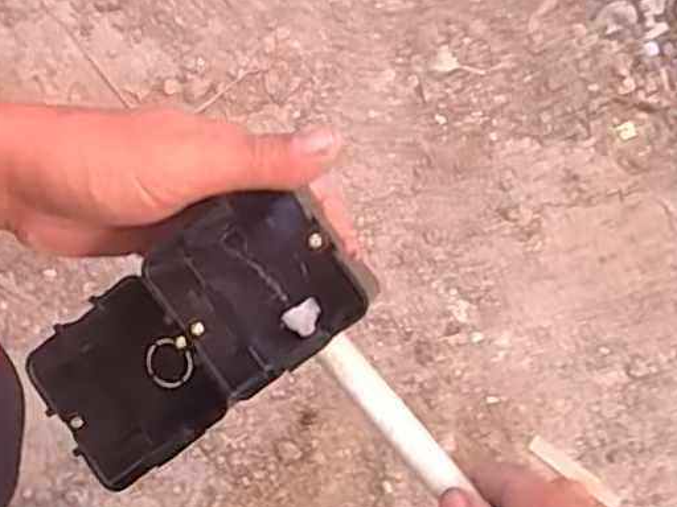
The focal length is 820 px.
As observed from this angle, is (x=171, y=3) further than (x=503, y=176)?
Yes

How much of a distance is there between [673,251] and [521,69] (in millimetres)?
219

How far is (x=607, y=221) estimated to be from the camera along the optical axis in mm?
693

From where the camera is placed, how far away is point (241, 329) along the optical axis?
0.358m

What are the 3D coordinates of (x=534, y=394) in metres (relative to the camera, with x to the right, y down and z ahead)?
(0.151, 0.108, 0.630)

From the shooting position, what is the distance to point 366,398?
0.342 meters

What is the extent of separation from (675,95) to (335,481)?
0.468 meters

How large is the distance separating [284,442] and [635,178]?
379 mm

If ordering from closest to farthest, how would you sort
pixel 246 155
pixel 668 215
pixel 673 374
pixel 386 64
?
1. pixel 246 155
2. pixel 673 374
3. pixel 668 215
4. pixel 386 64

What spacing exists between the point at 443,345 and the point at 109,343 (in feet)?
1.047

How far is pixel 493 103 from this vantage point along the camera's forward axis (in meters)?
0.749

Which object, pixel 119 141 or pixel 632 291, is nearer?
pixel 119 141

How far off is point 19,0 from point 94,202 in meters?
0.576

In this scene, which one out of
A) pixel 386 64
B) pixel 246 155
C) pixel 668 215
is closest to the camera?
pixel 246 155

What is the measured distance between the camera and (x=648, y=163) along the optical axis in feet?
2.382

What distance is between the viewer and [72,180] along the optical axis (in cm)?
30.1

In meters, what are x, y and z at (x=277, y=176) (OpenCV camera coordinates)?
(-0.022, -0.028, 0.295)

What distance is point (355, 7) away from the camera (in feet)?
2.612

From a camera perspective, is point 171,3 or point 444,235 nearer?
point 444,235

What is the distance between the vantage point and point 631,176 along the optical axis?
718 mm

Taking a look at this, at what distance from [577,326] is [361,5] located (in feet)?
1.213

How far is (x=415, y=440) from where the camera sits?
1.120ft

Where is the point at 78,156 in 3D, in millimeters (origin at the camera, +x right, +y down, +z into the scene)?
(-94, -35, 301)
